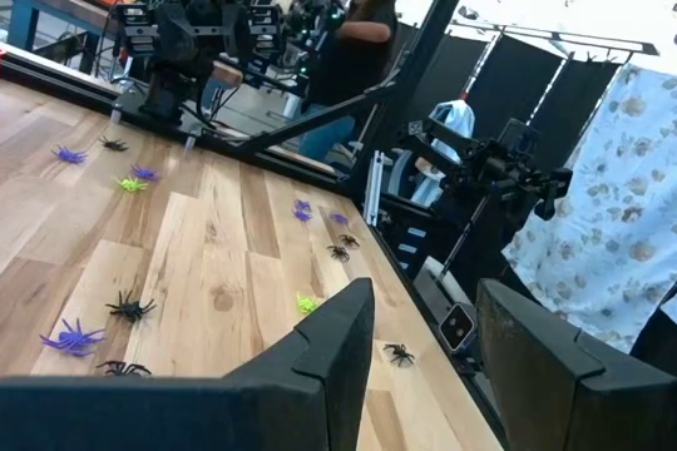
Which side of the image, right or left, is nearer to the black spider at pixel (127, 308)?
Left.
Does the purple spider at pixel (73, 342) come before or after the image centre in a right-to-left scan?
After.
